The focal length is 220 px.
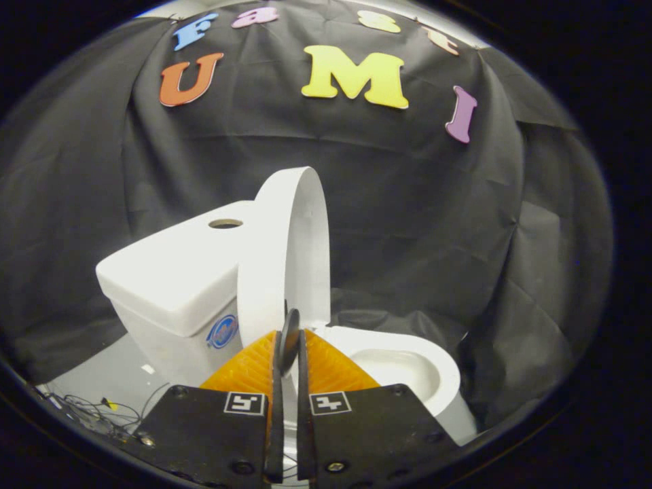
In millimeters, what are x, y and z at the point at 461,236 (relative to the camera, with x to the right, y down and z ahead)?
(678, -49, 928)

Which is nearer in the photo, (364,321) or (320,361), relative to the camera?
(320,361)

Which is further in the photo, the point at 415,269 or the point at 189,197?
the point at 415,269

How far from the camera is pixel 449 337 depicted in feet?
3.35

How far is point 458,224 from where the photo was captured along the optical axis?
0.91 meters

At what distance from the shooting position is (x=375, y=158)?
796 mm

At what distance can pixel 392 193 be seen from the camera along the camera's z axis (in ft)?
2.88

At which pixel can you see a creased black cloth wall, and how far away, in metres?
[409, 204], 0.898 metres

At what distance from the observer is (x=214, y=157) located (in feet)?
2.53

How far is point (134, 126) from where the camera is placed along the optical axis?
2.008 ft

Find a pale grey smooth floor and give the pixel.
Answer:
[103, 380]

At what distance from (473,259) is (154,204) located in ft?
5.39

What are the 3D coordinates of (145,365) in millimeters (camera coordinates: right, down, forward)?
(-651, 531, 470)

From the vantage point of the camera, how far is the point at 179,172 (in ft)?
2.55

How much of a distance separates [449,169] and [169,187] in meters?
1.27

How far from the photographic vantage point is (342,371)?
0.09 metres

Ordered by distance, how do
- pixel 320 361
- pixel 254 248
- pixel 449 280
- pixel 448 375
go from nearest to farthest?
pixel 320 361, pixel 254 248, pixel 448 375, pixel 449 280

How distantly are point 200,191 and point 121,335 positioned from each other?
2.815 feet

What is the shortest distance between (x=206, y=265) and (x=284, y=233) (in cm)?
8.3
